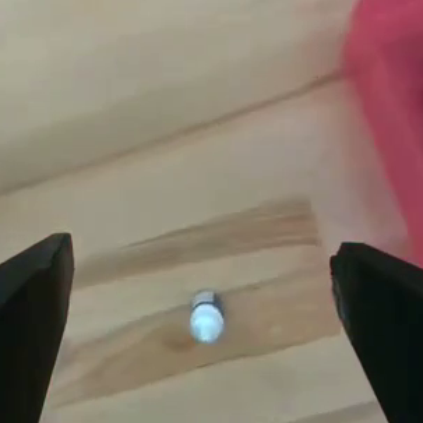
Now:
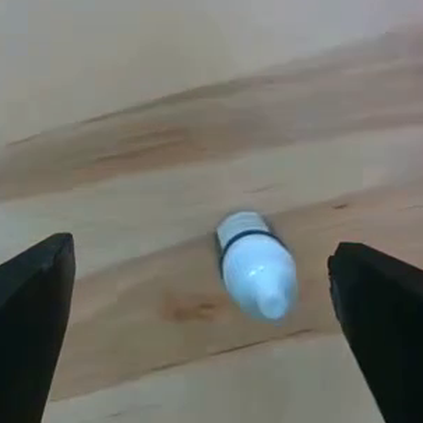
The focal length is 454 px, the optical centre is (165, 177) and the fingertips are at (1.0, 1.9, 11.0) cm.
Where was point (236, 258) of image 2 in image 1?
[196, 316]
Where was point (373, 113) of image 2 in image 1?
[268, 240]
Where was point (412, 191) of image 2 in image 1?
[292, 279]
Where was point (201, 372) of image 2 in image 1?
[185, 379]
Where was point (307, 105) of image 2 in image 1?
[236, 236]
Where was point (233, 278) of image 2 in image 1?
[195, 327]
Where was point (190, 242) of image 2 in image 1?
[179, 306]
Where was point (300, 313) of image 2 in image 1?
[234, 345]
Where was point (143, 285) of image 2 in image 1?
[155, 330]
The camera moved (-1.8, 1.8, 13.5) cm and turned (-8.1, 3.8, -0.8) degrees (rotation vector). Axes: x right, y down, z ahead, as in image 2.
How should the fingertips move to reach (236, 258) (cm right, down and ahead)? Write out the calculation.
In image 1: (196, 316)
Lens distortion: small
Corrected for the turn = (196, 316) rotated by (8.1, -3.8, 0.8) degrees = (164, 248)
Shift in x = 164 - 236 = -72 px
Pixels from centre = 164 - 165 = -1 px
Depth = (focal length · move right - pixels from centre · move ahead) / shift = (454 · (-1.8) - (-1) · 13.5) / (-72) = (-817.2 - (-13.5)) / (-72) = -803.7 / (-72) = 11.2 cm
Right of the camera = (x - centre x) · depth / focal length = (236 - 165) · 11.2 / 454 = 1.8 cm
Down from the camera = (y - centre y) · depth / focal length = (258 - 177) · 11.2 / 454 = 2.0 cm
Offset = (right, down, depth) - fingertips = (1.8, 2.0, 11.2) - (1.0, 1.9, 11.0) = (0.8, 0.1, 0.2) cm
Would the fingertips close on that exact spot? yes
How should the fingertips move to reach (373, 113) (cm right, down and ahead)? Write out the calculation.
In image 1: (268, 240)
Lens distortion: small
Corrected for the turn = (268, 240) rotated by (8.1, -3.8, 0.8) degrees = (235, 176)
Shift in x = 235 - 373 = -138 px
Pixels from centre = 235 - 165 = 70 px
Depth = (focal length · move right - pixels from centre · move ahead) / shift = (454 · (-1.8) - 70 · 13.5) / (-138) = (-817.2 - 945) / (-138) = -1762.2 / (-138) = 12.8 cm
Right of the camera = (x - centre x) · depth / focal length = (373 - 165) · 12.8 / 454 = 5.9 cm
Down from the camera = (y - centre y) · depth / focal length = (113 - 177) · 12.8 / 454 = -1.8 cm
Offset = (right, down, depth) - fingertips = (5.9, -1.8, 12.8) - (1.0, 1.9, 11.0) = (4.9, -3.7, 1.8) cm
Would the fingertips close on that exact spot? no
